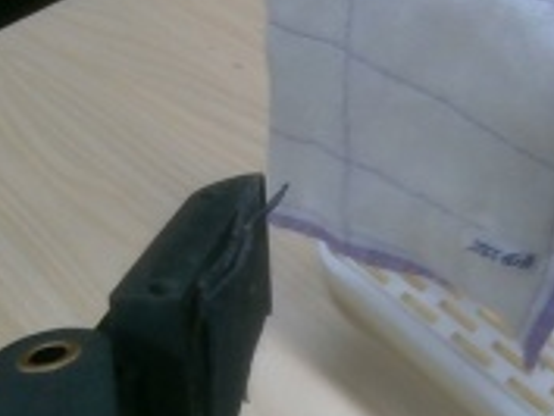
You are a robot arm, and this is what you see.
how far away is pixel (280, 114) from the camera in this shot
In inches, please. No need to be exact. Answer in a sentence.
Looking through the camera, pixel (280, 114) is about 10 inches away.
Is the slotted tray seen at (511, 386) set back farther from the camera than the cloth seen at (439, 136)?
Yes.
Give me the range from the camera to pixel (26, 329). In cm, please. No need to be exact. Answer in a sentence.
Seen from the camera, pixel (26, 329) lies at a depth of 36 centimetres.
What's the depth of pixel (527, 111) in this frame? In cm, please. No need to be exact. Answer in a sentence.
The distance between the lens and pixel (527, 111) is 17 centimetres.
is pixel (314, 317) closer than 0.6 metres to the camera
Yes.
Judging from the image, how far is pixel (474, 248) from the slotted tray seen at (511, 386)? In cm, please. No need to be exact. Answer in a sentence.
As the crow flies, pixel (474, 248) to the slotted tray seen at (511, 386) is 10 centimetres.
